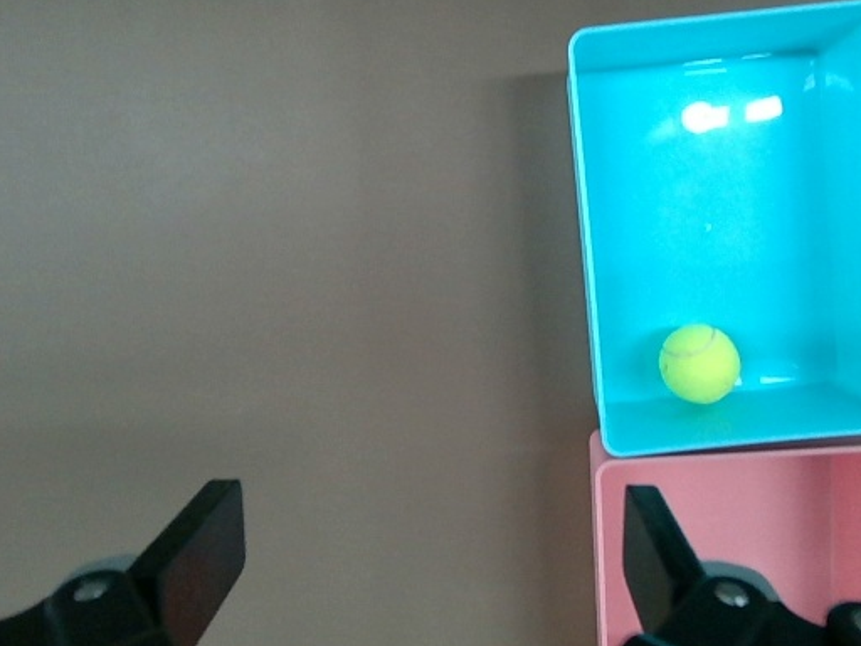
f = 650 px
Determine the axial distance between the fingertips and the tennis ball at pixel (700,357). A rough figure will do. Don't use digits.
fifteen inches
Relative to where the hand is now, is the tennis ball at pixel (700,357) left or right?
right
